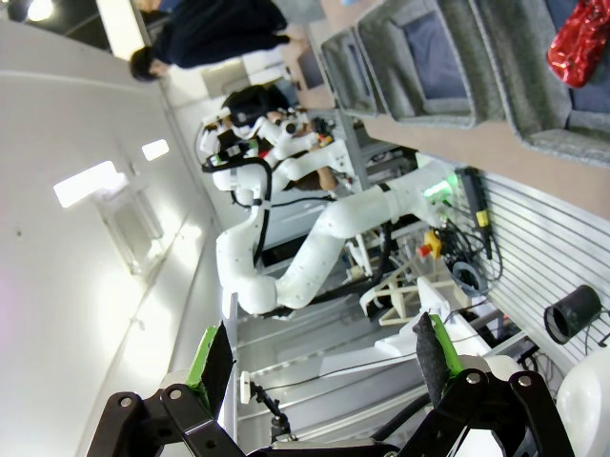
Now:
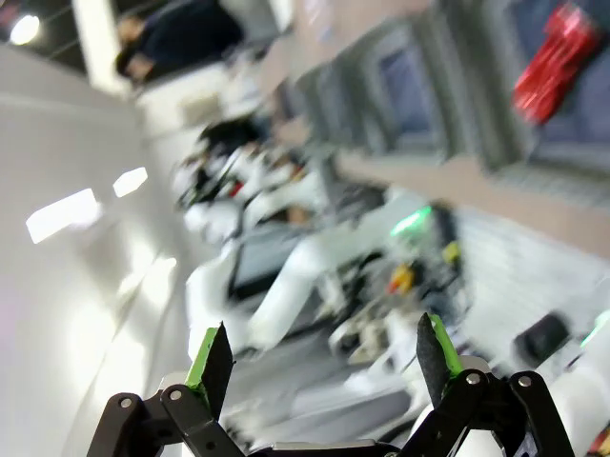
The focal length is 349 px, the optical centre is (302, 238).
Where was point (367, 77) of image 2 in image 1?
[393, 40]
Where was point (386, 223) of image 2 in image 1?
[415, 188]
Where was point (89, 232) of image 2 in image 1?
[116, 198]
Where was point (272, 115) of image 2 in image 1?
[297, 80]
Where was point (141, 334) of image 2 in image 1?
[169, 299]
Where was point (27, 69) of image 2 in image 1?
[45, 48]
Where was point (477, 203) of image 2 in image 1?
[508, 170]
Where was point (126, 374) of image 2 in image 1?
[154, 339]
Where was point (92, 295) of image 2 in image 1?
[121, 265]
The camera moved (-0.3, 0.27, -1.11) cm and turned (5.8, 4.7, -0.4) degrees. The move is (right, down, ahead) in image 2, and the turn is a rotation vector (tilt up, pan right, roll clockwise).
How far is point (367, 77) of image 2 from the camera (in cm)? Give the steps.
Same point in image 1: (393, 40)
Lens distortion: too large to triangulate
Depth by eye ~ 65.3 cm
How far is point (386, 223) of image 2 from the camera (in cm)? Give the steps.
Same point in image 1: (415, 188)
Lens distortion: small
Without the rotation = (415, 188) rotated by (-5.8, -4.7, 0.4) degrees = (383, 225)
Shift in x = 383 - 386 = -3 px, too small to triangulate
Depth by eye ~ 102.6 cm
